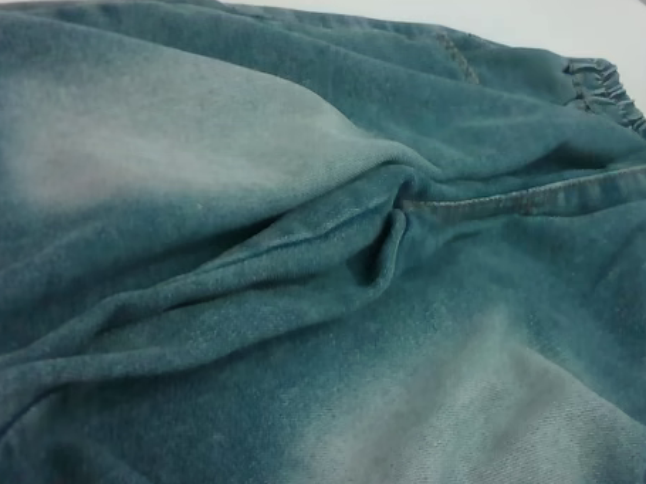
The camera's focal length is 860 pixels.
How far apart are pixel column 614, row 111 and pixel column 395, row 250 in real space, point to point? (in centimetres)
I'd say 25.1 cm.
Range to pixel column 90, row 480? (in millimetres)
Maybe 212 mm.
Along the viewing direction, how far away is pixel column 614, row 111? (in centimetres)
51.1 cm or so.
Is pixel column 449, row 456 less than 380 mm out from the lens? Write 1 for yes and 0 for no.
1
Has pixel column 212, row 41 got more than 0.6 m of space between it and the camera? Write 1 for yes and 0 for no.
0
